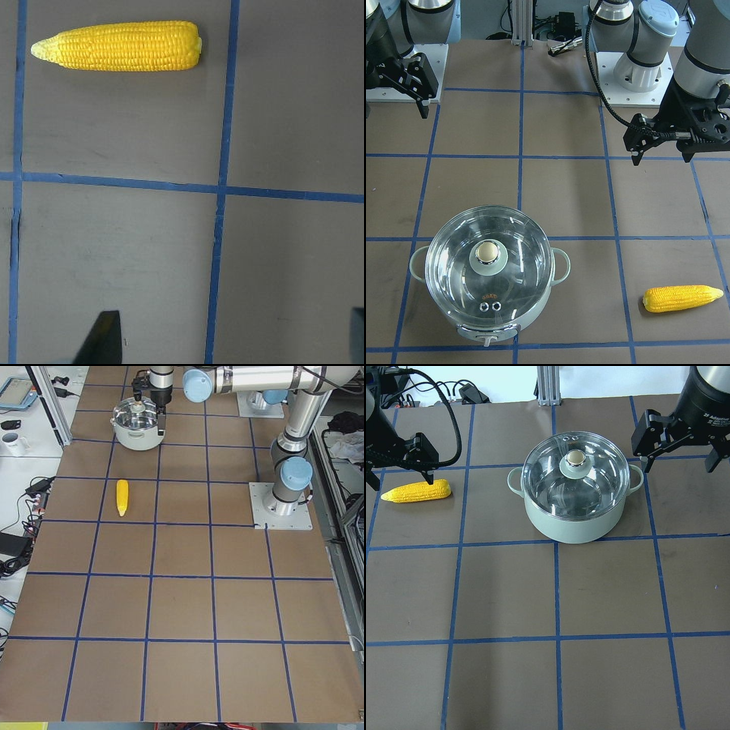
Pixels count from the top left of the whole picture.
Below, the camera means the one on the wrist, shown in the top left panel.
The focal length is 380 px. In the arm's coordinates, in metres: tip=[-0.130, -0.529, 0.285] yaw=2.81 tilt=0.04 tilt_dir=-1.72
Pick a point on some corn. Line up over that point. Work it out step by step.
Corn: pixel (121, 46)
Going straight down, the gripper lands at: (215, 214)
Offset right in the picture ≈ -0.097 m
Offset up in the picture ≈ 0.182 m
Picture right, in the arm's axes = (cos(yaw), sin(yaw)) = (cos(2.81), sin(2.81)) = (-0.946, 0.326)
Picture up, in the arm's axes = (-sin(yaw), cos(yaw)) = (-0.326, -0.946)
Move = offset right · picture right + offset up · picture up = -0.097 · (-0.946, 0.326) + 0.182 · (-0.326, -0.946) = (0.032, -0.204) m
New position = tip + move = (-0.130, -0.529) + (0.032, -0.204) = (-0.098, -0.733) m
Length of the move = √(0.032² + (-0.204)²) = 0.206 m
Lined up before the move (within 0.02 m)? 0.206 ≥ 0.02, so no
